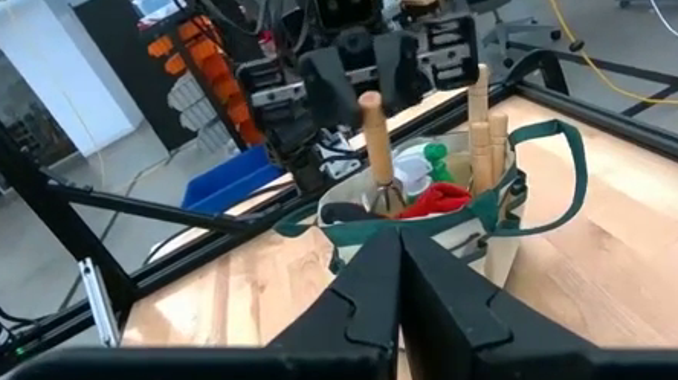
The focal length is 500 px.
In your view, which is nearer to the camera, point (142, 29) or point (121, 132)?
point (142, 29)

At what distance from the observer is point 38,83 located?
5168mm

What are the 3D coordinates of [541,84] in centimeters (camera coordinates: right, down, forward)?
(34.0, -17.7, 80.6)

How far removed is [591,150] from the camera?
1.917ft

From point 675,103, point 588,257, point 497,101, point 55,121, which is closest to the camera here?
point 588,257

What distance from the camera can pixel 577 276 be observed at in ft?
1.458

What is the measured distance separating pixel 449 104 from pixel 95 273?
640mm

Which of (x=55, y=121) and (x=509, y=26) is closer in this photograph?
(x=509, y=26)

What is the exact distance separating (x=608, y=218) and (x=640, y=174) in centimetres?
7.3

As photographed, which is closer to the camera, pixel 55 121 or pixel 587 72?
pixel 587 72

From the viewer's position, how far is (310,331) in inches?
2.48

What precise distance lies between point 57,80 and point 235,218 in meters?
5.355

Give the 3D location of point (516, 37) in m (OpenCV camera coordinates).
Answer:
(1.263, -1.083, 3.389)

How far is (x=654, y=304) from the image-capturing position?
38.7 cm

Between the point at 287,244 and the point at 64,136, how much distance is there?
5659 mm

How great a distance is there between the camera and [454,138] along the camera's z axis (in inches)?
18.73

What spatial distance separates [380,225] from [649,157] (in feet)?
1.102

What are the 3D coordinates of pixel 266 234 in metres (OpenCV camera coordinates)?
(-0.117, 0.071, 0.807)

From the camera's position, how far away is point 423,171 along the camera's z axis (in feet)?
1.402

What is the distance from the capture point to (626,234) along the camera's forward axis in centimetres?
45.8

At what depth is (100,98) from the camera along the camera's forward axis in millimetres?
5333

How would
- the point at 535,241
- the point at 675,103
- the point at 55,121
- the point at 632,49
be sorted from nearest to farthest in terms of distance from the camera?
the point at 535,241 → the point at 675,103 → the point at 632,49 → the point at 55,121
